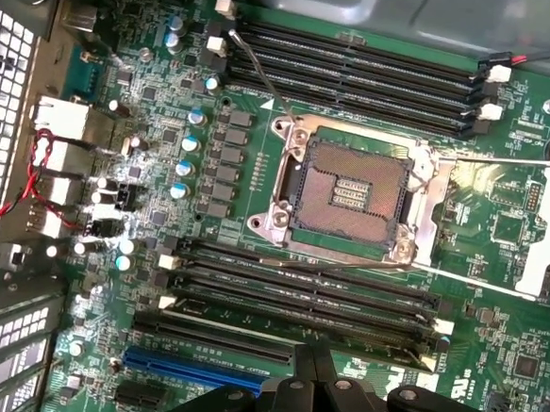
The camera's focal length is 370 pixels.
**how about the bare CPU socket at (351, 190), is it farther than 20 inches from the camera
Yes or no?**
no

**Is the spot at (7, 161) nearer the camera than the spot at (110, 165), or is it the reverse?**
the spot at (7, 161)

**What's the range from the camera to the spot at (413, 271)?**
8.1 inches

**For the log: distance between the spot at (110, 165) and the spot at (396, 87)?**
6.6 inches

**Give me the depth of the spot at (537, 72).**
8.1 inches

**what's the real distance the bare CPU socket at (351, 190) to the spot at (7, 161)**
6.8 inches

